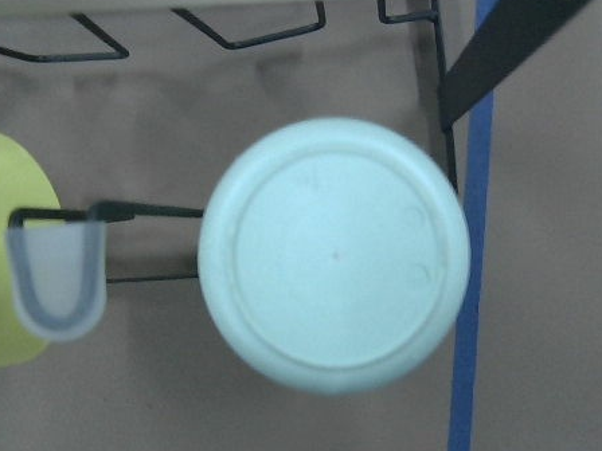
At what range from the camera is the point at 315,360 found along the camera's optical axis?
0.426 ft

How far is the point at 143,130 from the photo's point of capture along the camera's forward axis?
29.0 centimetres

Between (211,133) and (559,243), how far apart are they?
16.6 centimetres

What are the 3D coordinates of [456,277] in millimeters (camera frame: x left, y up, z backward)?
(-33, -11, -131)

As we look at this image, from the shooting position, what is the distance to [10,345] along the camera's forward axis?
18.4 cm

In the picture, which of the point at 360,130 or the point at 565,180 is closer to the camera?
the point at 360,130

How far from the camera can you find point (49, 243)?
13.2cm

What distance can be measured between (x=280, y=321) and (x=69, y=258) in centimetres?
4.6

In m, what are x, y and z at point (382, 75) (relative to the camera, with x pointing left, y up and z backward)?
(-0.037, 0.068, -0.283)

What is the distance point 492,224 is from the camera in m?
0.28

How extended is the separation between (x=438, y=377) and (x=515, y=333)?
0.04 meters

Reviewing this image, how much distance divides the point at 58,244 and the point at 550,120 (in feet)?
0.75

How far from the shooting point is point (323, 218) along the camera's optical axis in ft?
0.43

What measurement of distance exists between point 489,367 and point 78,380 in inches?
7.57

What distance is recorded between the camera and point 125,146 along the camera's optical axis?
290 mm

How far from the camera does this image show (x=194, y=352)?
0.29 m

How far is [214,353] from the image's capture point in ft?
0.96

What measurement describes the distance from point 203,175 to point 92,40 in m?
0.08

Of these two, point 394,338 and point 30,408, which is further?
point 30,408

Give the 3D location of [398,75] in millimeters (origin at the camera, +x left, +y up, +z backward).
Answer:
(-44, 68, -283)

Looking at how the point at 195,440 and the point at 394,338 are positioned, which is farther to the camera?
the point at 195,440
